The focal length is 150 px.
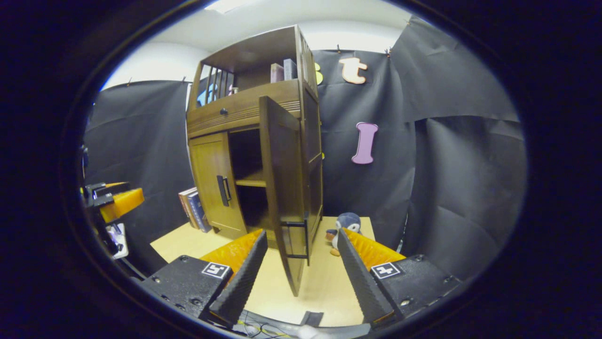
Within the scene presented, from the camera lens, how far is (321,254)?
54.5 cm

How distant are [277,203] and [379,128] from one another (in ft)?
3.046

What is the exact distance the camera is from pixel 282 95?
15.75 inches

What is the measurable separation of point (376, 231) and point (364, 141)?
779mm

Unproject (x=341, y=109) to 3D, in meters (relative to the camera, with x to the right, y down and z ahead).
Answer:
(0.253, -0.463, 0.862)

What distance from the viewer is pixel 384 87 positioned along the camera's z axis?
76.2 centimetres

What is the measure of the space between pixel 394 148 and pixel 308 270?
0.925 metres

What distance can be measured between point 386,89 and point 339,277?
1.227 metres

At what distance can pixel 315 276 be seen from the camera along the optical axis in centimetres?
43.0

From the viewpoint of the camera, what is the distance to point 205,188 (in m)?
0.607

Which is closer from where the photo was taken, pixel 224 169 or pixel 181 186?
pixel 224 169

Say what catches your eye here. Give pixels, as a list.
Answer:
- toy penguin (349,219)

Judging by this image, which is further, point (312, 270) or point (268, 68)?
point (268, 68)

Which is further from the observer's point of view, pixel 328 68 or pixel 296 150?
pixel 328 68

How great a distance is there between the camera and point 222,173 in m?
0.550

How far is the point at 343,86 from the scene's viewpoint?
0.815 meters

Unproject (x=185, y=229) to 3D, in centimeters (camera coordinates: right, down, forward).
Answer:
(-73.4, 39.6, 66.7)

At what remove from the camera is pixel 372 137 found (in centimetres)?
86.5
